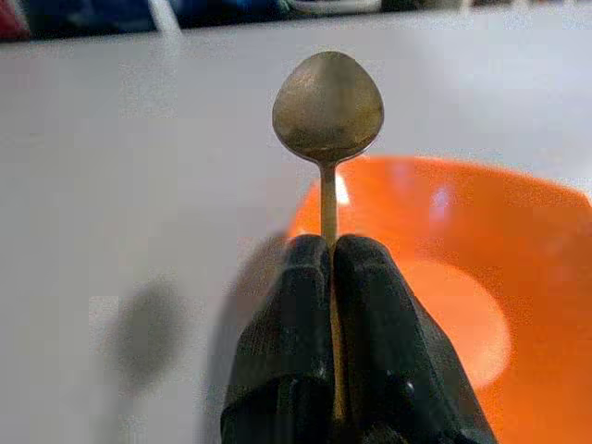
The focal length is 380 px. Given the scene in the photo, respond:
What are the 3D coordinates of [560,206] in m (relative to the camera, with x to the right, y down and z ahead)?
(0.150, -0.008, 0.218)

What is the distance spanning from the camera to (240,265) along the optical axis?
24.5cm

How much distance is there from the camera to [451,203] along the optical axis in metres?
0.232

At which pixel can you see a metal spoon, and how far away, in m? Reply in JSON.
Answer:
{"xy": [328, 110], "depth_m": 0.133}

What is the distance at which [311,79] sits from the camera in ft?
0.456

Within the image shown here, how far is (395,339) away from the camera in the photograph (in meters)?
0.061

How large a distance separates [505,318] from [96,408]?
0.223 m

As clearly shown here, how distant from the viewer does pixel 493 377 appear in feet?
0.641

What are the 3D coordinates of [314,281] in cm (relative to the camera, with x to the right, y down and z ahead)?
(0.3, 1.2, 7.4)

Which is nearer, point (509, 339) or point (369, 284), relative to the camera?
point (369, 284)

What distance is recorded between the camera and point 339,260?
0.090 meters

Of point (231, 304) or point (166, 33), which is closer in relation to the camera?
point (231, 304)

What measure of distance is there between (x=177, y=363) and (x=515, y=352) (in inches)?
7.15

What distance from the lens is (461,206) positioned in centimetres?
23.2

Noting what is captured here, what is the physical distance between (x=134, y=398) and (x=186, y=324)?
45 millimetres

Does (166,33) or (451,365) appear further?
(166,33)

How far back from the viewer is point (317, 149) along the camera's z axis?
0.436ft

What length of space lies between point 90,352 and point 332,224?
0.164 meters
